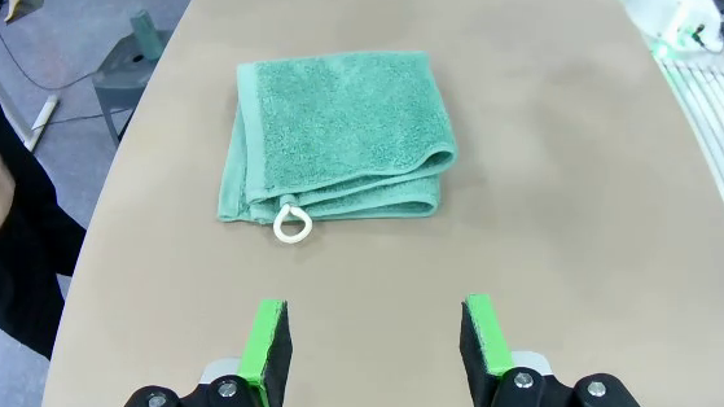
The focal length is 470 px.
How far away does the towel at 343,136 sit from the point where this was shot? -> Close to 40.2 centimeters.
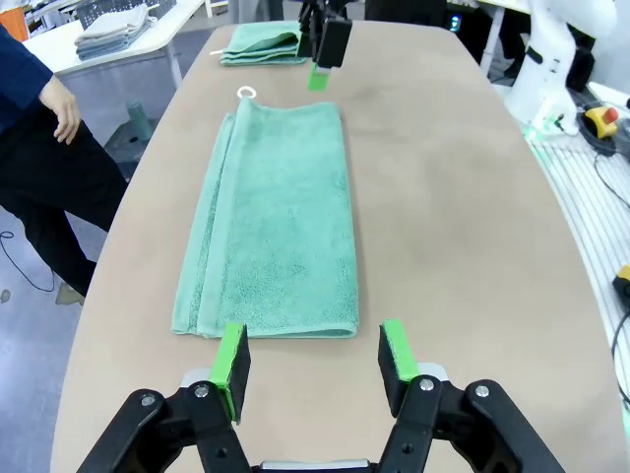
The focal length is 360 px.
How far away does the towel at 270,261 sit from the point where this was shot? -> Close to 36.9 centimeters.
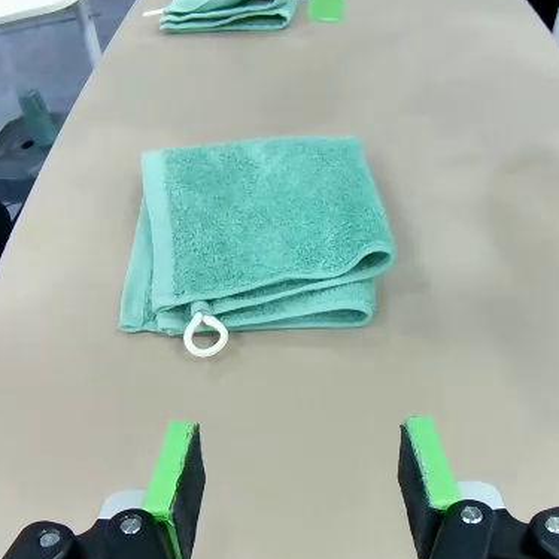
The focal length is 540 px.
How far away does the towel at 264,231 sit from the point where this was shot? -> Close to 40.4 centimeters.
